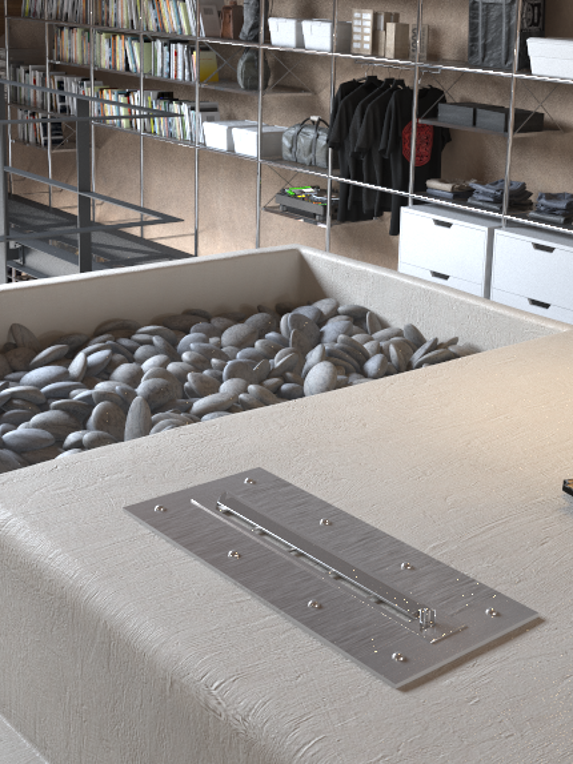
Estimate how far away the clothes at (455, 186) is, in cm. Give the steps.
Edge pixels: (426, 185), (476, 186)
True span ≈ 22.6 cm
Span in pixels = √((476 - 426)² + (186 - 185)²) = 50 px
Focal length ≈ 1180 px
Distance = focal length · true span / span in pixels = 1180 · 22.6 / 50 = 533.4 cm
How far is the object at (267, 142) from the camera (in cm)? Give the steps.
Edge pixels: (232, 138), (282, 141)
True span ≈ 26.2 cm
Span in pixels = √((282 - 232)² + (141 - 138)²) = 50 px
Distance = focal length · true span / span in pixels = 1180 · 26.2 / 50 = 618.3 cm
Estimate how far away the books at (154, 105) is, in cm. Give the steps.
Edge pixels: (157, 90), (156, 135)
True span ≈ 25.9 cm
Span in pixels = √((157 - 156)² + (135 - 90)²) = 45 px
Distance = focal length · true span / span in pixels = 1180 · 25.9 / 45 = 679.2 cm
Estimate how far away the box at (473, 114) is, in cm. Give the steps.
Edge pixels: (437, 109), (507, 120)
True span ≈ 31.0 cm
Span in pixels = √((507 - 437)² + (120 - 109)²) = 71 px
Distance = focal length · true span / span in pixels = 1180 · 31.0 / 71 = 515.2 cm
